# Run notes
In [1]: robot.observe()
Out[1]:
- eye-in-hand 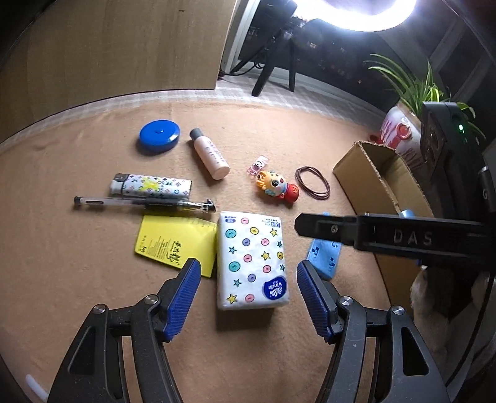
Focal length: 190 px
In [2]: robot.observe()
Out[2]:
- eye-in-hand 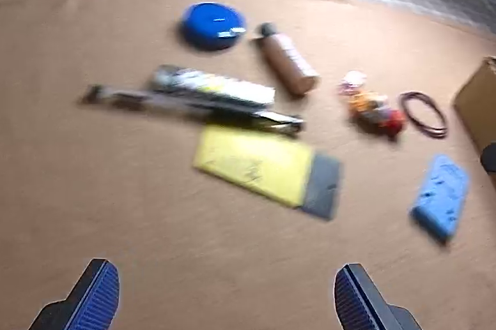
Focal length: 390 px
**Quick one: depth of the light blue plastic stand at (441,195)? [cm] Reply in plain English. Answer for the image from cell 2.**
It's about 26.8 centimeters away.

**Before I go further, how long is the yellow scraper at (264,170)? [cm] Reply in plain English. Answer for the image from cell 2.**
Maybe 9.7 centimeters.

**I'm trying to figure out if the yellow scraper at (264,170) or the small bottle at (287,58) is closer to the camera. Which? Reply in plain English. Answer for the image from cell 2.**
That would be the yellow scraper.

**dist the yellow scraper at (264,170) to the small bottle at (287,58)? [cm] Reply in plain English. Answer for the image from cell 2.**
That's roughly 10.0 centimeters.

